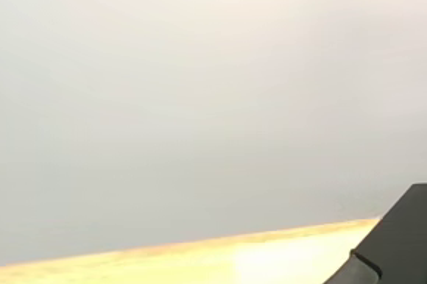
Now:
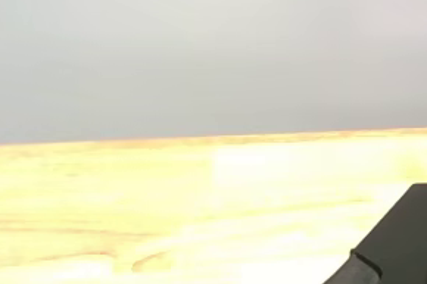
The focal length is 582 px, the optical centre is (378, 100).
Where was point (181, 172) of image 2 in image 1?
[205, 277]
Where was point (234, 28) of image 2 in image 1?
[249, 119]
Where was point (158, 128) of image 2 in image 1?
[180, 223]
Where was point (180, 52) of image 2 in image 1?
[198, 146]
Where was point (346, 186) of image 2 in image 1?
hidden
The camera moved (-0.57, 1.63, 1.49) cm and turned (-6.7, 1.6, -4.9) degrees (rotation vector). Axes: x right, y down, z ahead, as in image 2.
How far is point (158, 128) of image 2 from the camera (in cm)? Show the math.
Match in image 1: (180, 223)
Lens distortion: small
Without the rotation = (180, 223) rotated by (6.7, -1.6, 4.9) degrees = (158, 136)
Disparity in y = 136 - 128 = 8 px, too small to triangulate
Estimated depth ≈ 102.3 cm
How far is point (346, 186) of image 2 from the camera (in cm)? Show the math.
Match in image 1: hidden, so can't triangulate
Estimated depth ≈ 44.2 cm
